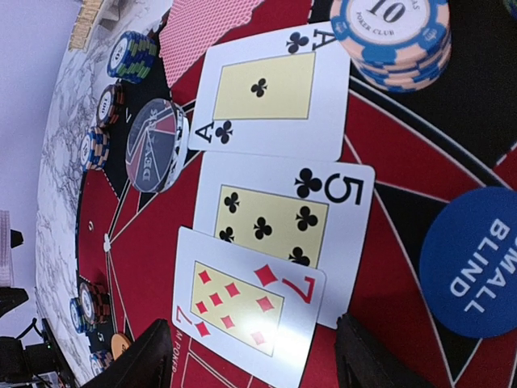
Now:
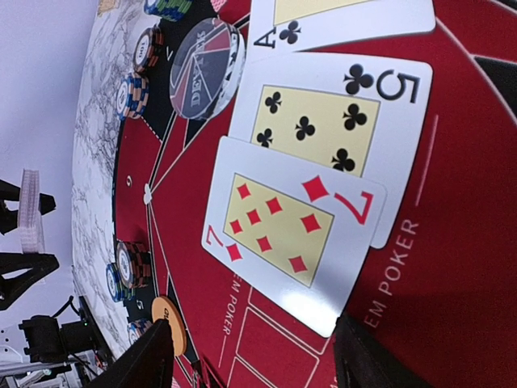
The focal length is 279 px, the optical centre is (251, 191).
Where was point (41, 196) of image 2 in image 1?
[12, 233]
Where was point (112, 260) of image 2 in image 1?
[75, 293]
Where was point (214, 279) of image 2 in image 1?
hidden
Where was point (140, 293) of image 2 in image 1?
[101, 327]
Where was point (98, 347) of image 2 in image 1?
[61, 369]
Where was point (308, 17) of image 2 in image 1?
[240, 121]
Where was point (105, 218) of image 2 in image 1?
[68, 252]
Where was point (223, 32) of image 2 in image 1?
[170, 116]
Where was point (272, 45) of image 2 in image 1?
[209, 139]
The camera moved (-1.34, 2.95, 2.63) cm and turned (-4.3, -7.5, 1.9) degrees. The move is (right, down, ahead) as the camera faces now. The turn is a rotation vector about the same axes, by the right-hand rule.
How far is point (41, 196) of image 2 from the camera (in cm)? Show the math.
In image 1: (12, 233)
Lens distortion: too large to triangulate
Depth ≈ 21.3 cm
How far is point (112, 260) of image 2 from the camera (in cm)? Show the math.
In image 1: (75, 293)
Lens distortion: too large to triangulate
Depth ≈ 29.7 cm
